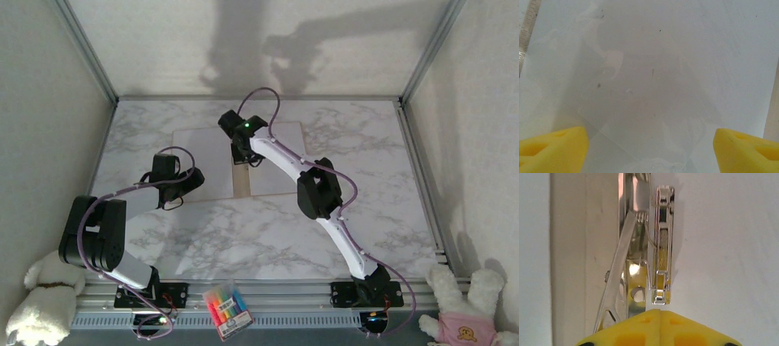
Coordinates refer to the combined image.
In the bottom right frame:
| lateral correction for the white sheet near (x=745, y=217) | right |
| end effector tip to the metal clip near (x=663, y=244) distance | 5 centimeters |
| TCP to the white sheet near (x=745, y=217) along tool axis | 5 centimeters |
